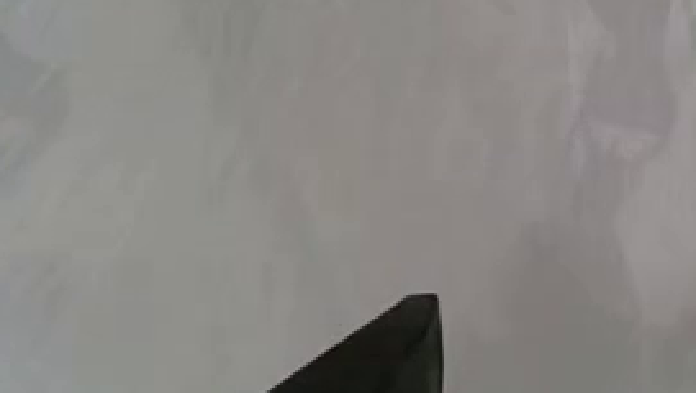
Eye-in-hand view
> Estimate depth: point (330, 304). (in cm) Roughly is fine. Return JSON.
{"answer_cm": 29}
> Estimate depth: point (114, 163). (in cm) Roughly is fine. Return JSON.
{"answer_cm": 35}
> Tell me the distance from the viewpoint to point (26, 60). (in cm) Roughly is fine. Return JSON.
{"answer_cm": 39}
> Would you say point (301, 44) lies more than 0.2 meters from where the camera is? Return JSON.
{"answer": true}
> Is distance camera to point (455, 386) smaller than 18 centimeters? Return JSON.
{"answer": false}
